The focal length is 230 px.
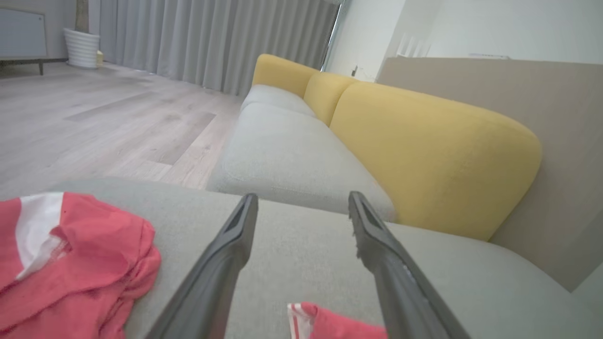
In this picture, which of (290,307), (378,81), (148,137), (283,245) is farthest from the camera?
(378,81)

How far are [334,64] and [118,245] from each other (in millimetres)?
3178

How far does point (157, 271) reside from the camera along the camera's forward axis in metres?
0.244

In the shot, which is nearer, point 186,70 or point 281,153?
point 281,153

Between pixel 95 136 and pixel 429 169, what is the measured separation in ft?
5.251

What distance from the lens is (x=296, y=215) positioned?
0.431 meters

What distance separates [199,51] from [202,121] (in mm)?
1831

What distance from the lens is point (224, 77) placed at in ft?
10.983

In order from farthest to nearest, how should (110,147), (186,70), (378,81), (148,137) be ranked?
(186,70) > (378,81) > (148,137) > (110,147)

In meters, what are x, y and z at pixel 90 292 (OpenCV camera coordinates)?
(-0.168, 0.090, 0.175)

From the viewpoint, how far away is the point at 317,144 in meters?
0.924

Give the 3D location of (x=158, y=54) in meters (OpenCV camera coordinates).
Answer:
(-1.964, -1.715, 3.075)

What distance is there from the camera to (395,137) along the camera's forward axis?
2.865 feet

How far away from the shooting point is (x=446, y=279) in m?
0.373

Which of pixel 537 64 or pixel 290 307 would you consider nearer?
pixel 290 307

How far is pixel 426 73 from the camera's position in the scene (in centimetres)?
126.0

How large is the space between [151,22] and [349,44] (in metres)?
2.568

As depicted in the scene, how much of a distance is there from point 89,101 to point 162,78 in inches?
65.88

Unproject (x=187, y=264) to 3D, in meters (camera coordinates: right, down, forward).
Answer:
(-0.134, 0.100, 0.267)

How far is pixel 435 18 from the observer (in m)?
1.622

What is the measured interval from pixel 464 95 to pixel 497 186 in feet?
1.810

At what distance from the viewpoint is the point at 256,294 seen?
25.8 centimetres
